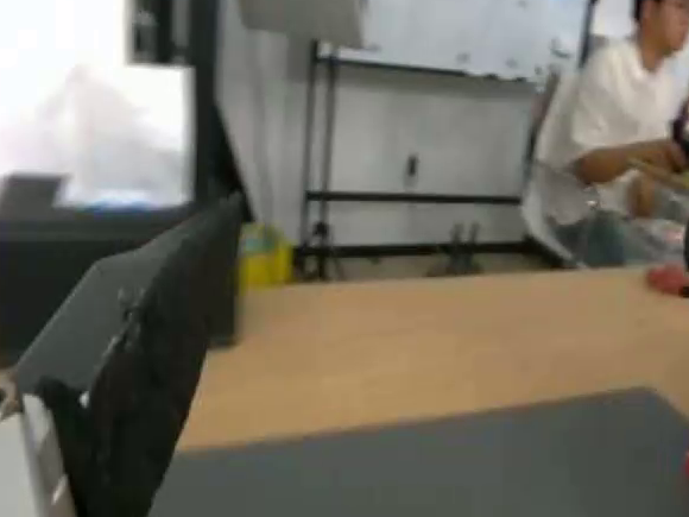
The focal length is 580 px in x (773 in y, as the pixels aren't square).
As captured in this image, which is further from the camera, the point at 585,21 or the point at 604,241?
the point at 585,21

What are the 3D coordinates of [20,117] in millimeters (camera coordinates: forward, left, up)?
(585, 306, 102)

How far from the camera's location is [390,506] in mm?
414

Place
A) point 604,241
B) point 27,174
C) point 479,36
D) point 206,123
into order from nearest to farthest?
point 27,174 → point 206,123 → point 604,241 → point 479,36

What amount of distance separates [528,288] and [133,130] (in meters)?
0.520

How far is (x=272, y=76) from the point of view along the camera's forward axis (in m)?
2.886

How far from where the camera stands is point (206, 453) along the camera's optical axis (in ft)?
1.468

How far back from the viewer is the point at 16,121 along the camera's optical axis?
1.921 feet

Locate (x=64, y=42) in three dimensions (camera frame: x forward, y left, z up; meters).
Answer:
(0.581, 0.265, 0.156)

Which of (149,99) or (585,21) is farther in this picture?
(585,21)

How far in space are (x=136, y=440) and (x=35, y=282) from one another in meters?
0.465

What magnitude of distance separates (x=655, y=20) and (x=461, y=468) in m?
2.050

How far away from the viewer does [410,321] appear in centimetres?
65.7

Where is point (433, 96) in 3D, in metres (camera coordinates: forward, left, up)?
(3.188, -0.504, 0.682)

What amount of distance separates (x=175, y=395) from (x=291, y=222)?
3.009 m

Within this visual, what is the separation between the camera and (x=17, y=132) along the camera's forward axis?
0.588m

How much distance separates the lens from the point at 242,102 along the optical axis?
9.398 ft

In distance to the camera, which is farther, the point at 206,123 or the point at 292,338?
the point at 206,123

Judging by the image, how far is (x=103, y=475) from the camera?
0.283 ft

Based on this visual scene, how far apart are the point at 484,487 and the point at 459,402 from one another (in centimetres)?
10.1

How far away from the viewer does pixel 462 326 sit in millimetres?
659

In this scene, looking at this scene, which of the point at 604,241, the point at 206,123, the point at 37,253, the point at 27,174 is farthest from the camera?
the point at 604,241

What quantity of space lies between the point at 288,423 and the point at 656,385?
399 millimetres
